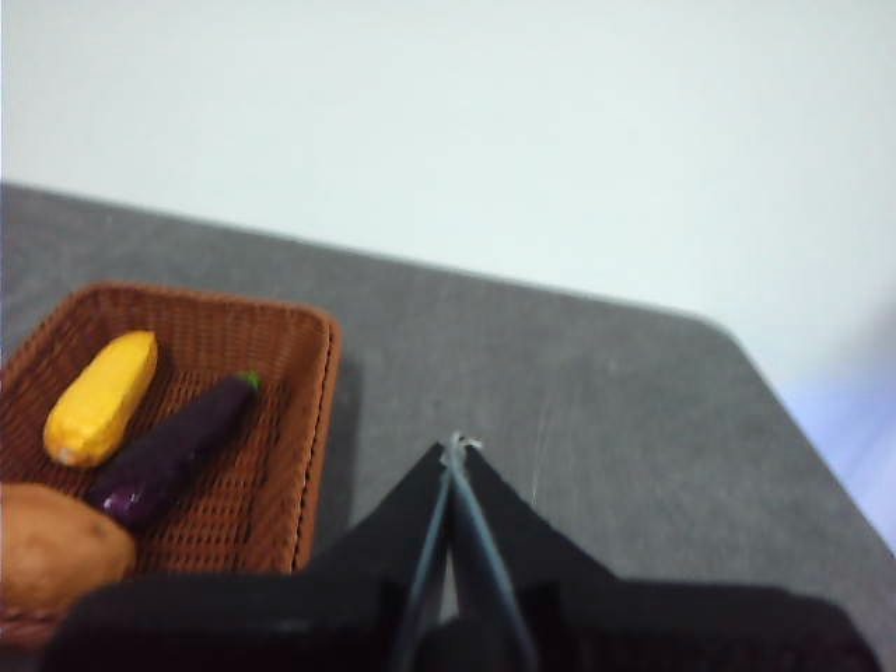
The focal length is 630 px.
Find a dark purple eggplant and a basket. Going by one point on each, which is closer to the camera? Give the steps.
Dark purple eggplant: pixel (150, 472), depth ≈ 35.0 cm
Basket: pixel (244, 518), depth ≈ 39.0 cm
Comparison: 35.0 < 39.0
Closer to the camera: dark purple eggplant
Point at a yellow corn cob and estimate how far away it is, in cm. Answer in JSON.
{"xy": [91, 413], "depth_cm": 37.3}
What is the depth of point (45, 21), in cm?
61.6
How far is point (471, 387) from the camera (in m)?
0.57
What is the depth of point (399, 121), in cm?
67.6
